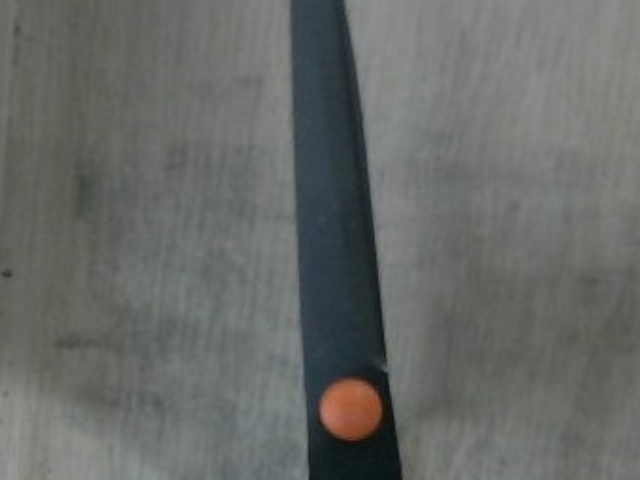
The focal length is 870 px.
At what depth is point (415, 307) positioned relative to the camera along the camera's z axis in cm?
16.3

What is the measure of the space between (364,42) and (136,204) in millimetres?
52

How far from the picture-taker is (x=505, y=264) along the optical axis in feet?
0.532

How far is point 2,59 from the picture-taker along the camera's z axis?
161 mm

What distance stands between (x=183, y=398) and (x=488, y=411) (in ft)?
0.192

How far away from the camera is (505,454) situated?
16.4cm

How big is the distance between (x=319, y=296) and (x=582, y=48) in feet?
0.215

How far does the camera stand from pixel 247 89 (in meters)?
0.164

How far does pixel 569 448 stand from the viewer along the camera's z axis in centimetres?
16.4

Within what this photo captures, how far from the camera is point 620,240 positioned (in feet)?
0.527

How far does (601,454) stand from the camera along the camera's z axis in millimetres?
164

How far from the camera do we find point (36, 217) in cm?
16.7

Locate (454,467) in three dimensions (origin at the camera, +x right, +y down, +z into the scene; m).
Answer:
(0.026, 0.043, 0.165)

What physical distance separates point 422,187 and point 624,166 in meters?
0.036

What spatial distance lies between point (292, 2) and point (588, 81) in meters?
0.054

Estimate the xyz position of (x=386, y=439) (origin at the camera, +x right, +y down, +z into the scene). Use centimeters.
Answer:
(1.1, 3.2, 14.0)

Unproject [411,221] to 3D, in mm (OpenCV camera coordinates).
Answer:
(17, -3, 163)

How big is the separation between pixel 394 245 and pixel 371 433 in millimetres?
38
